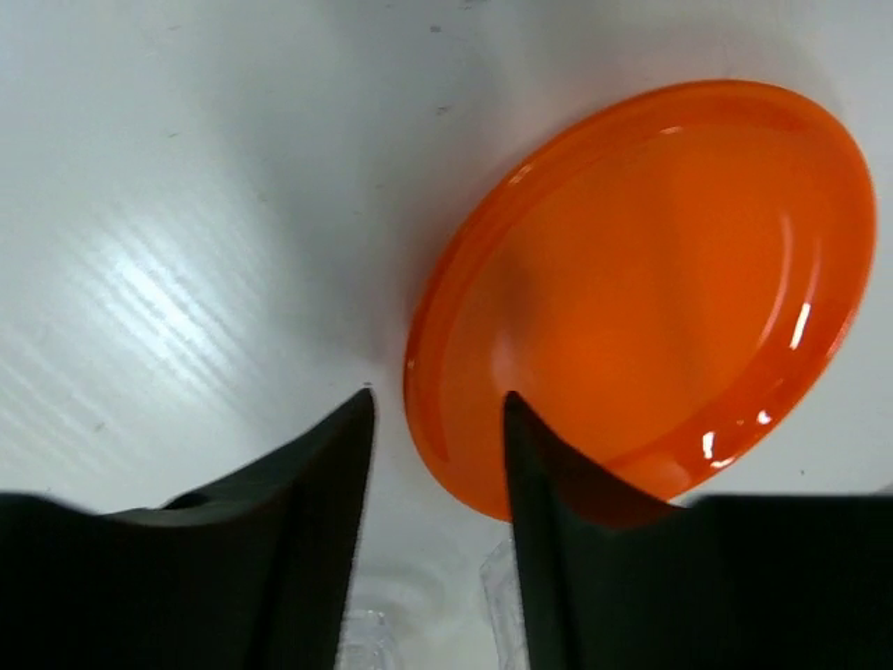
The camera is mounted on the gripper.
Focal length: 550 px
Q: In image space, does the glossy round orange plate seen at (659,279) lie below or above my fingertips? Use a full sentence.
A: The glossy round orange plate seen at (659,279) appears above the fingertips in the photo.
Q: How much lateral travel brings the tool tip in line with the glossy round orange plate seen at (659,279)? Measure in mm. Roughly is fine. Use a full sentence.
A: Lining my fingers up with the glossy round orange plate takes a sideways move of 65 millimeters to the right.
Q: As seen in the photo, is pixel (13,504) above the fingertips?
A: No.
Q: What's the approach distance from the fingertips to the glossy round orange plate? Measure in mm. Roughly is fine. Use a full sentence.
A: The remaining forward travel before the fingers are even with the glossy round orange plate is 35 millimeters.
